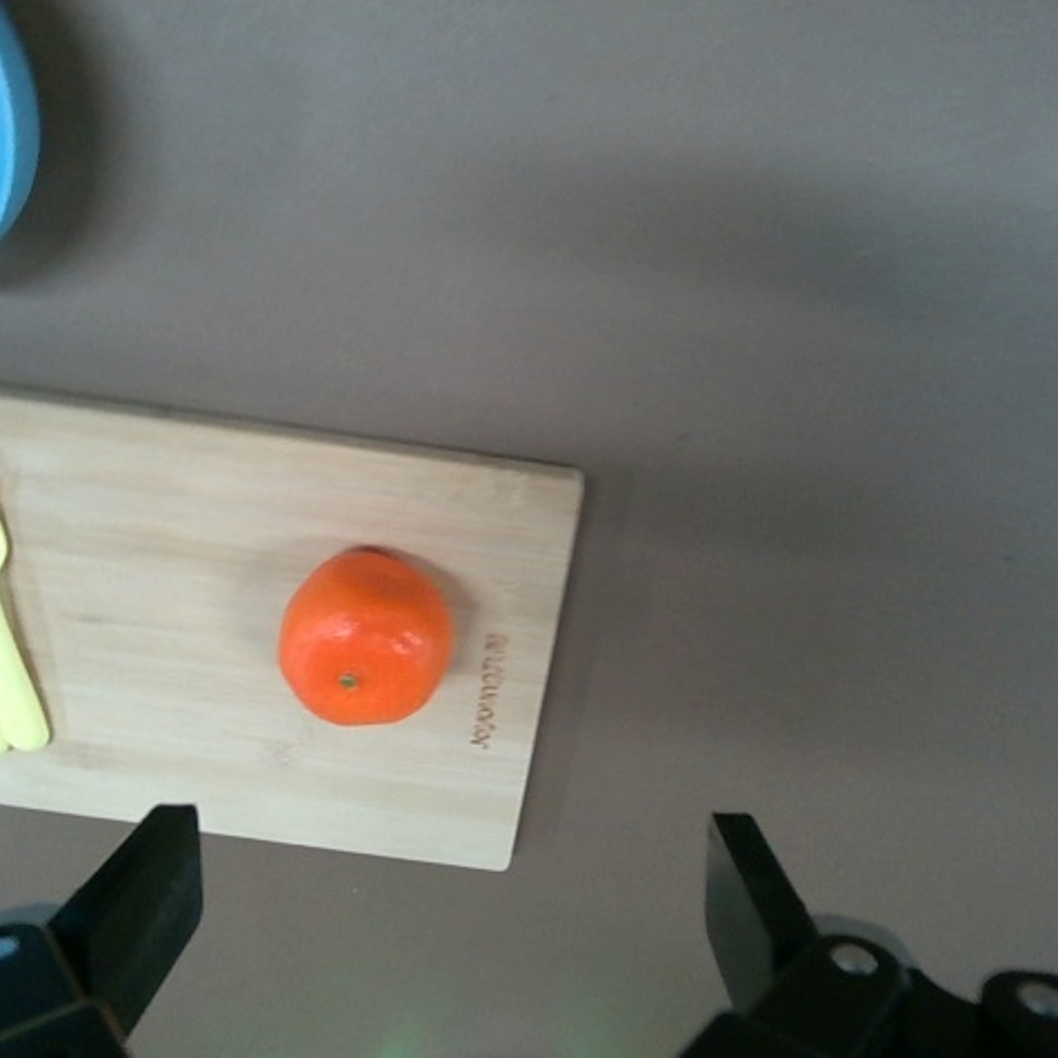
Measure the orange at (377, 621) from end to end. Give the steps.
Real span ≈ 7.5 cm
Opposite edges: (317, 713), (414, 567)
Span in pixels = √((414 - 317)² + (713 - 567)²) = 175 px
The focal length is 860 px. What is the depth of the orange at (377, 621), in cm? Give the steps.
Depth = focal length × real span / span in pixels = 860 × 7.5 / 175 = 36.9 cm
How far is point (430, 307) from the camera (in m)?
0.359
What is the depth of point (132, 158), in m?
0.336
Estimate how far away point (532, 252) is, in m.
0.348
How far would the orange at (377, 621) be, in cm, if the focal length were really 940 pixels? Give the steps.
Depth = focal length × real span / span in pixels = 940 × 7.5 / 175 = 40.3 cm
